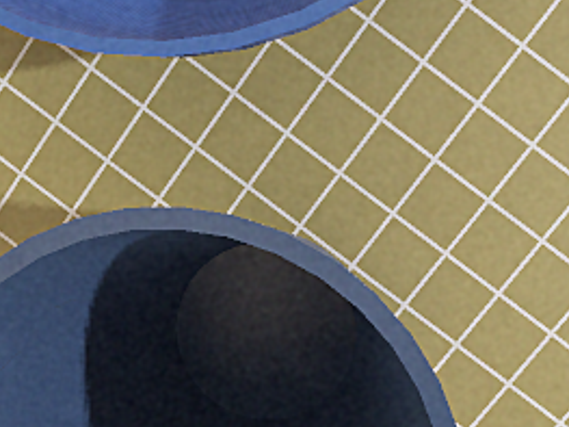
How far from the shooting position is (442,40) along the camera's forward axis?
18.8cm

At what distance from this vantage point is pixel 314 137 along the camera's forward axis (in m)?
0.194

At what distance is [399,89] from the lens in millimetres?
190

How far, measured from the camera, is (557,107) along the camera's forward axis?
18.6 centimetres

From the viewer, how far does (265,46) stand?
19.4 cm

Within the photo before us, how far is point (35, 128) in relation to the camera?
0.663ft

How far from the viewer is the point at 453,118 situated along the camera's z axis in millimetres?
189
